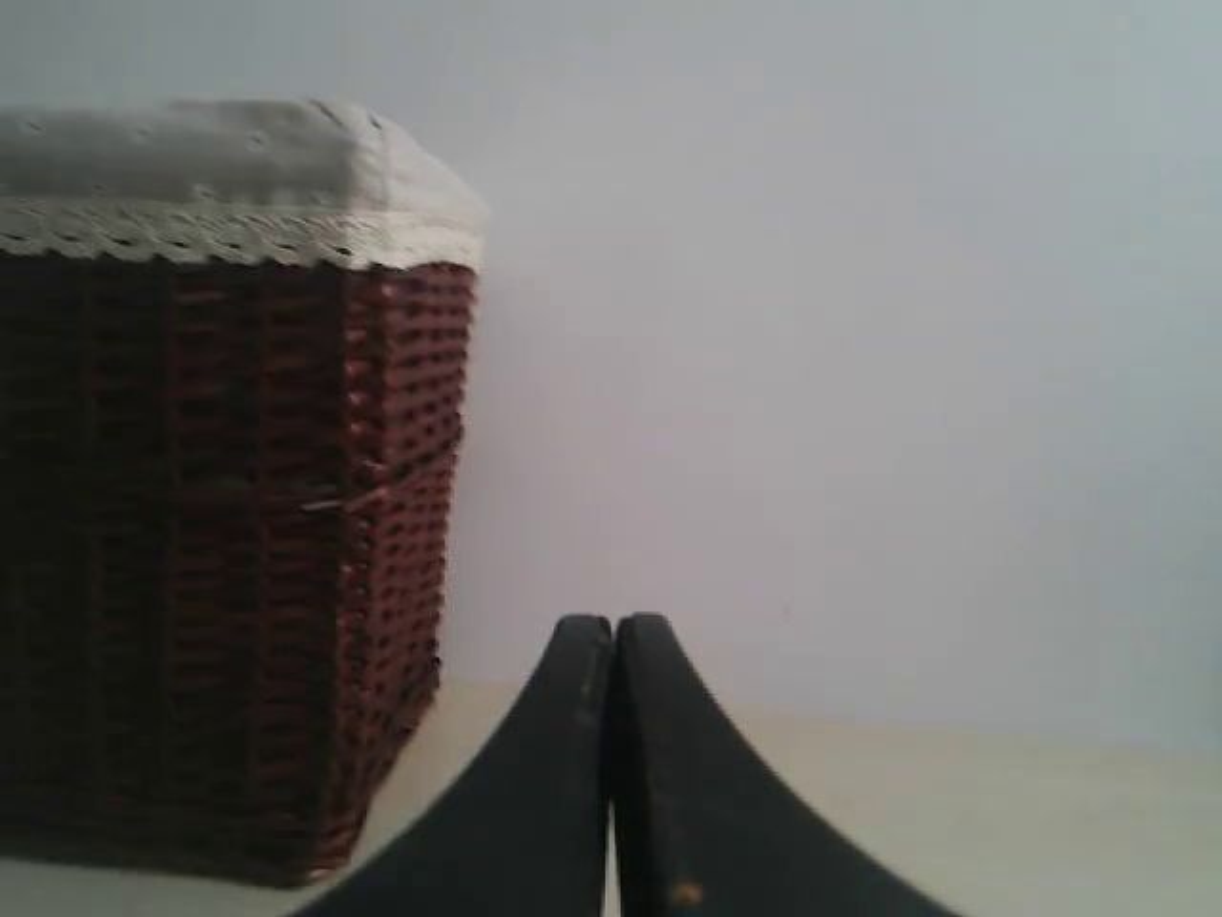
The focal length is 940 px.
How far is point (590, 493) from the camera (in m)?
0.666
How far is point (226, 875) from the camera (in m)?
0.480
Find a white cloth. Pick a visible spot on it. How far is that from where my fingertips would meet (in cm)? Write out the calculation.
Where the fingertips would meet: pixel (619, 685), depth ≈ 12.0 cm
White cloth: pixel (188, 182), depth ≈ 39.7 cm
Forward = object depth - fingertip depth = 39.7 - 12.0 = 27.7 cm
Right of the fingertips ≈ -17.7 cm
Down from the fingertips ≈ -13.3 cm
Straight-line distance = √(forward² + right² + down²) = √(27.7² + (-17.7)² + (-13.3)²) = 35.5 cm
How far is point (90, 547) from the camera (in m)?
0.445
